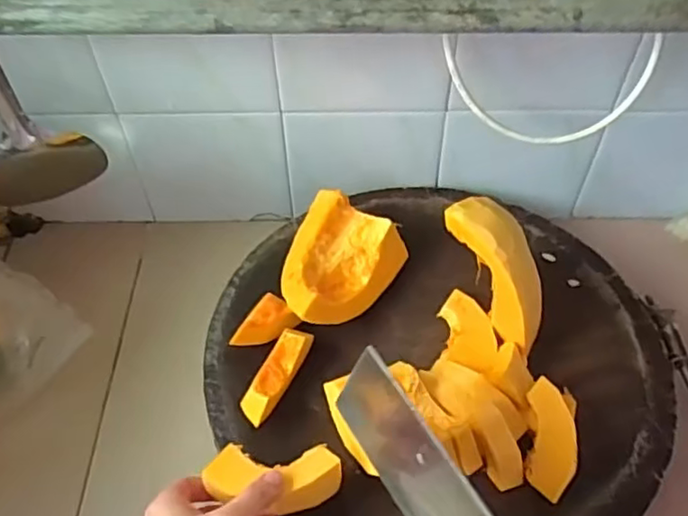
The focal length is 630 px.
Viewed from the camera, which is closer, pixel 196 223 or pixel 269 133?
pixel 269 133

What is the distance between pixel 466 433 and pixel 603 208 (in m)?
0.337

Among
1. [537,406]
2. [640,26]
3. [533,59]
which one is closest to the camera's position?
[640,26]

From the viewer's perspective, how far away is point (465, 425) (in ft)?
1.456

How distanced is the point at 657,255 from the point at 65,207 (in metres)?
0.625

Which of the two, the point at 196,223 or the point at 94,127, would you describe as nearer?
the point at 94,127

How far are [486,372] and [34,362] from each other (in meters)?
0.380

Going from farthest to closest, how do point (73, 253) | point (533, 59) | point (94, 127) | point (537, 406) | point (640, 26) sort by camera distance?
point (73, 253) → point (94, 127) → point (533, 59) → point (537, 406) → point (640, 26)

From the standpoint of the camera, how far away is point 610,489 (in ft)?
1.464

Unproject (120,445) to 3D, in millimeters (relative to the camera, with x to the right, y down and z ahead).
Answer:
(-193, 161, 547)

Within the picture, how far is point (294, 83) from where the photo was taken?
54.8cm

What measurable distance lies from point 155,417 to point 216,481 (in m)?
0.165

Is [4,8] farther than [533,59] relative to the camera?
No

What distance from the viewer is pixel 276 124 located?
581 millimetres

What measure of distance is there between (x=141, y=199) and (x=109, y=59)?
0.163m

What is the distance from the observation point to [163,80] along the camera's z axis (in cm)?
55.5

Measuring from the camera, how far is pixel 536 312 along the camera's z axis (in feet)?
1.659

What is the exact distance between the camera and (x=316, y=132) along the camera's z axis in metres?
0.594

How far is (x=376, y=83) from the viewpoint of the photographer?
55.1 cm

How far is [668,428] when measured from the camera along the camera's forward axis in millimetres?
475

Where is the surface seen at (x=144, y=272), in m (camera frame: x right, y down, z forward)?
(-0.203, 0.015, 0.647)

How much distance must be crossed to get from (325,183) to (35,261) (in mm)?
308

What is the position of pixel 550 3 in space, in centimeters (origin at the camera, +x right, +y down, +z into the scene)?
(13.5, -16.6, 41.3)
